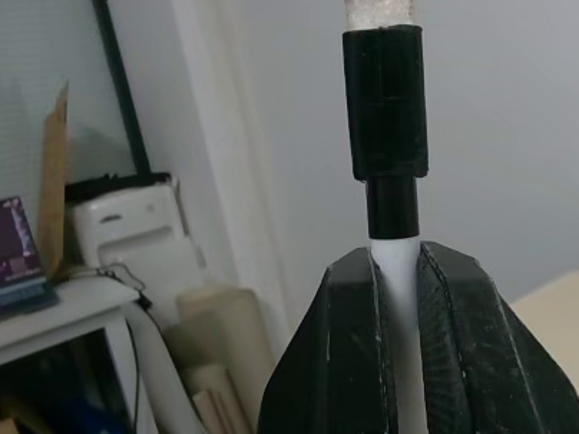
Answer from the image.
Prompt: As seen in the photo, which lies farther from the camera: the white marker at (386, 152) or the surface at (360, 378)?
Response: white marker at (386, 152)

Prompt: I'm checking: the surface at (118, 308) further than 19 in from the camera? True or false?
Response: true

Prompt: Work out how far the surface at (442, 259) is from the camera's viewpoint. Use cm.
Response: 8.6

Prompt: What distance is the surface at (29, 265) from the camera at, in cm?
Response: 124.9

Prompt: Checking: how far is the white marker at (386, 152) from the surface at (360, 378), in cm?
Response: 3.9

